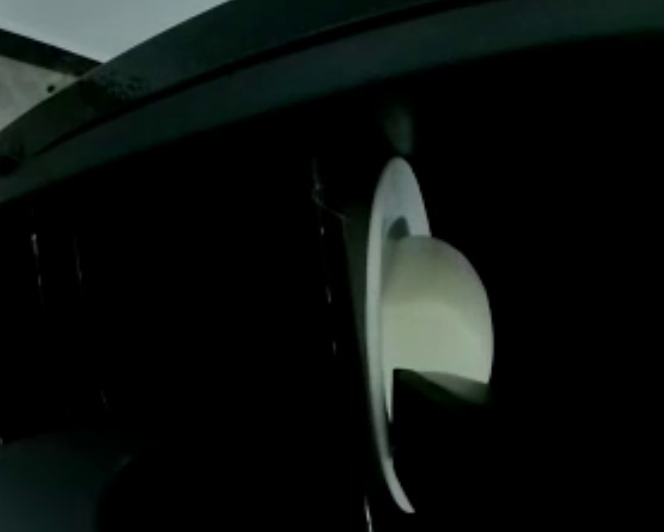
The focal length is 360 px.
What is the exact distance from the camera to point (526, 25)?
0.178 feet

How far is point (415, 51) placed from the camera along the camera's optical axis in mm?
63

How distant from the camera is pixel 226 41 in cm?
7.6

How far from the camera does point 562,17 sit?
0.052 m

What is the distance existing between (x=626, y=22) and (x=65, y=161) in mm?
173

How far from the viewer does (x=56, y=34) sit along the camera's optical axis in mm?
437

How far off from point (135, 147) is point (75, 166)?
0.039 meters

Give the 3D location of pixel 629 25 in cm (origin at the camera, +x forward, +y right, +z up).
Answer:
(4.8, 5.9, 4.4)

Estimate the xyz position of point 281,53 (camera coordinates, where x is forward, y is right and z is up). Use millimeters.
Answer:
(73, -12, 48)

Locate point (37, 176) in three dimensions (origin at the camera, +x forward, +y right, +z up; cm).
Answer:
(12.1, -12.0, 3.1)

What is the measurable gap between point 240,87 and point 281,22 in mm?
18

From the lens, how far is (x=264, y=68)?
75 mm

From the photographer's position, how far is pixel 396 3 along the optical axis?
0.202 feet

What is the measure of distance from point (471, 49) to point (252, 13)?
52 millimetres

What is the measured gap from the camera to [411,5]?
6.1 centimetres

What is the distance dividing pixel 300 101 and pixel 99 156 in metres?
0.075

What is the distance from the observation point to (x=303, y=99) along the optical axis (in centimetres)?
7.8
